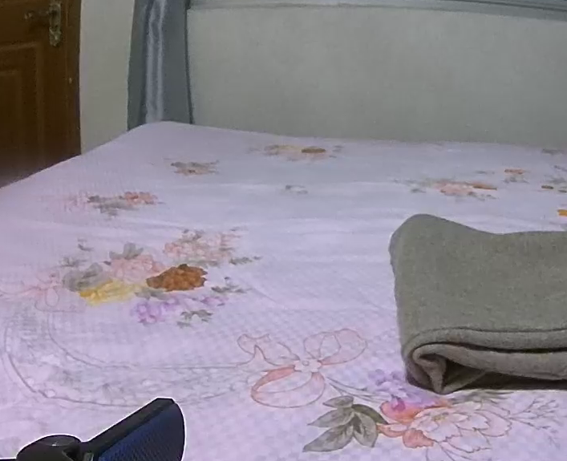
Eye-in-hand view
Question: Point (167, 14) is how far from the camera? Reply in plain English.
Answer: Around 177.1 cm.

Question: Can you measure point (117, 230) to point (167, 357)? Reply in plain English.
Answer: I'd say 33.8 cm.

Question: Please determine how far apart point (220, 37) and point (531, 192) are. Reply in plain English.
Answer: 132.2 cm

